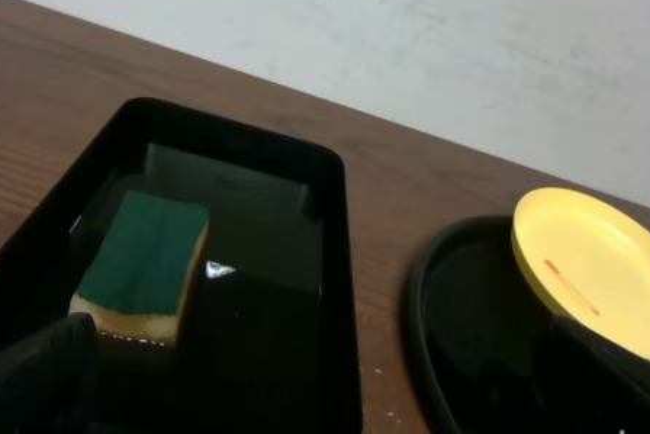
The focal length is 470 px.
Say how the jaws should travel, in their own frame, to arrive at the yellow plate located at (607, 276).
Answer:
right by 27.0 cm / down by 20.7 cm / forward by 28.1 cm
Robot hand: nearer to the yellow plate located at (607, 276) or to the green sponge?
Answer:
the green sponge
